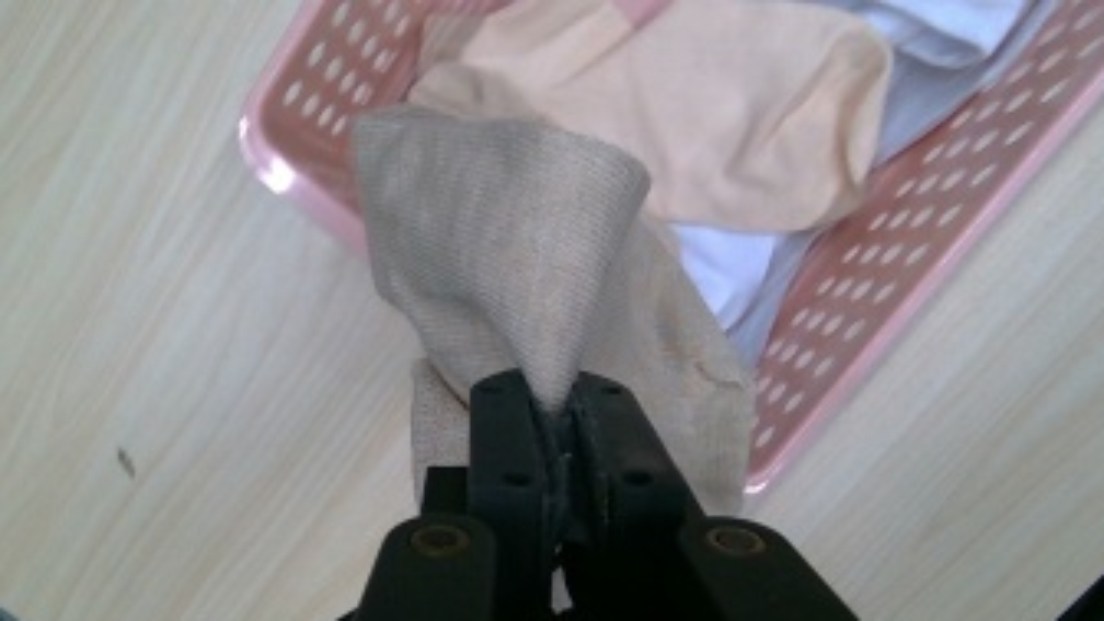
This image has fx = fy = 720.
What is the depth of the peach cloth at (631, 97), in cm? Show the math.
Real span ≈ 17.4 cm
Opposite edges: (423, 67), (875, 132)
Span in pixels = sqrt((875 - 423)^2 + (132 - 67)^2) = 457 px
Depth = focal length * real span / span in pixels = 720 * 17.4 / 457 = 27.4 cm
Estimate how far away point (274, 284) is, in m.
0.32
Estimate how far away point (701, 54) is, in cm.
26.7
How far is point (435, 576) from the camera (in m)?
0.07
